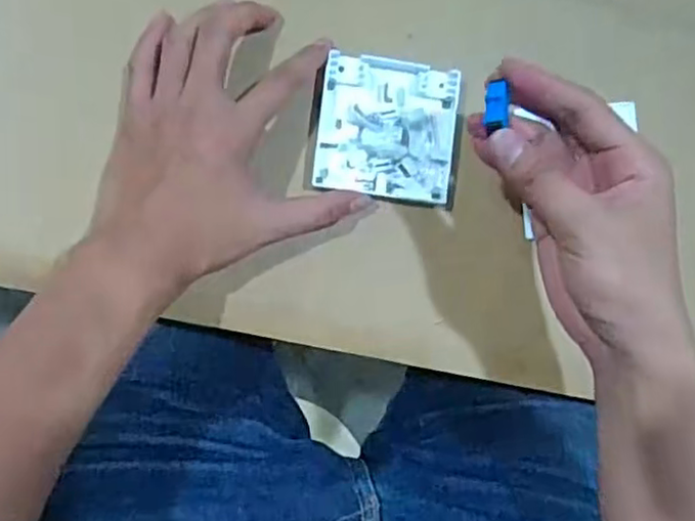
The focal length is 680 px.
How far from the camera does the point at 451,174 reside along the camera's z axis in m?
0.436

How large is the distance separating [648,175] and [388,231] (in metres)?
0.162

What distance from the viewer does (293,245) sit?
43.5 centimetres

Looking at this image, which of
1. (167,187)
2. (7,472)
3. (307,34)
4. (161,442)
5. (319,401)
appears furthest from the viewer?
(319,401)

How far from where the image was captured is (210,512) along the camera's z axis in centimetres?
38.9

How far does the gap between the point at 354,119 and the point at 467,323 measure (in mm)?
154

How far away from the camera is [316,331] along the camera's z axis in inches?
17.61

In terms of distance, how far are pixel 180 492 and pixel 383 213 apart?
206mm

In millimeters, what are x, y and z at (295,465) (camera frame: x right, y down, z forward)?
(-32, 126, 421)

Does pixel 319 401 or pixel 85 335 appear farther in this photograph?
pixel 319 401

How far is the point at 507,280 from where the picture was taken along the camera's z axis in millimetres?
459

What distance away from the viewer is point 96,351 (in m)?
0.330

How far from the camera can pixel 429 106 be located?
440 millimetres

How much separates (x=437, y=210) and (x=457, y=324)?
0.077 metres

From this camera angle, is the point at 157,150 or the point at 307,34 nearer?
the point at 157,150

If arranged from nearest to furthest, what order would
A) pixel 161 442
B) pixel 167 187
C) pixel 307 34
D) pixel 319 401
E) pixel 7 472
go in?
pixel 7 472 → pixel 167 187 → pixel 161 442 → pixel 307 34 → pixel 319 401

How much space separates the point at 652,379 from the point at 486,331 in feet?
0.447

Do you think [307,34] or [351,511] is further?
[307,34]

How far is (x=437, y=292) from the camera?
0.446m

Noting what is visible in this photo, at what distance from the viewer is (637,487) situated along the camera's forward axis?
34.6cm

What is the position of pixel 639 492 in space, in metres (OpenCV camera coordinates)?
(0.148, 0.118, 0.345)

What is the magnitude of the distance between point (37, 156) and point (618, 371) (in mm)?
364

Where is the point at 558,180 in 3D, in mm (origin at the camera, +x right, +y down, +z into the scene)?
(103, -39, 331)
